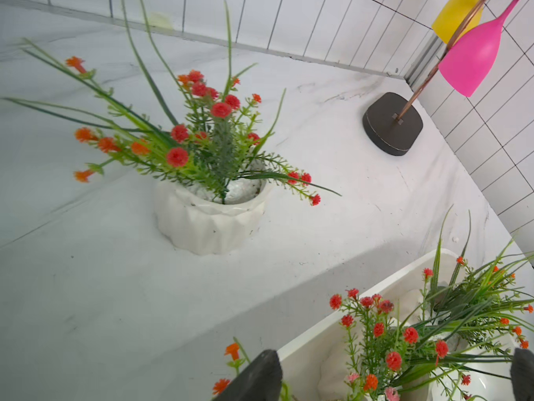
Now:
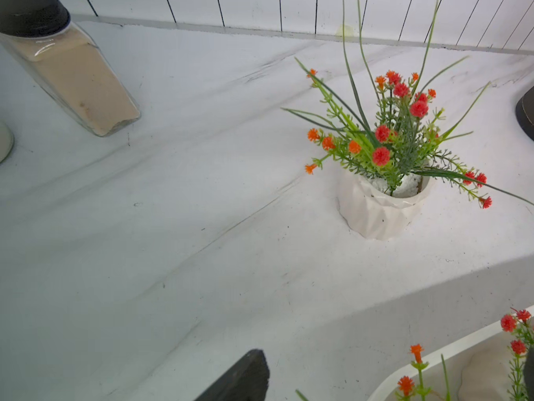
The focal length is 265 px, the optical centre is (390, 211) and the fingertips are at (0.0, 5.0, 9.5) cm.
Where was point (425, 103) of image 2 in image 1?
[235, 106]
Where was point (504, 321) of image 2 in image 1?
[332, 301]
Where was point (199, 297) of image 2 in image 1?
out of view
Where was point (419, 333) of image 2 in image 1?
[272, 342]
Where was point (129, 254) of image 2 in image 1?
out of view
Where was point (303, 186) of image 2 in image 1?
[97, 204]
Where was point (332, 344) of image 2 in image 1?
[157, 383]
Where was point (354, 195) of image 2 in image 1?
[171, 206]
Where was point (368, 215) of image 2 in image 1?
[194, 227]
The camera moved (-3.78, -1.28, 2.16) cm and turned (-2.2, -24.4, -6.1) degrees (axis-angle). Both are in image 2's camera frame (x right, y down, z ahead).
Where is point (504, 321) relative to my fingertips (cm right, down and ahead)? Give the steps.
Match in image 1: (332, 301)
Lens distortion: small
Without the rotation = (332, 301) rotated by (2.2, 24.4, 6.1) degrees = (438, 288)
Parallax in x = 438 - 504 = -66 px
Pixels from centre = 438 - 390 = 48 px
Depth = (focal length * move right - pixels from centre * move ahead) / parallax = (265 * (-3.78) - 48 * 2.16) / (-66) = (-1001.7 - 103.68) / (-66) = -1105.38 / (-66) = 16.7 cm
Right of the camera ~ 7.1 cm
Down from the camera ~ 6.5 cm
Offset = (right, down, depth) - fingertips = (7.1, 6.5, 16.7) - (0.0, 5.0, 9.5) = (7.1, 1.5, 7.2) cm
Is that point where the fingertips would close? no
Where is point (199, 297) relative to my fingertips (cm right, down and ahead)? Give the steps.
Match in image 1: out of view, so can't triangulate
Estimated depth ~ 22.2 cm
Right of the camera ~ -16.0 cm
Down from the camera ~ 6.8 cm
Offset = (right, down, depth) - fingertips = (-16.0, 6.8, 22.2) - (0.0, 5.0, 9.5) = (-16.0, 1.8, 12.7) cm
Is that point where the fingertips would close? no
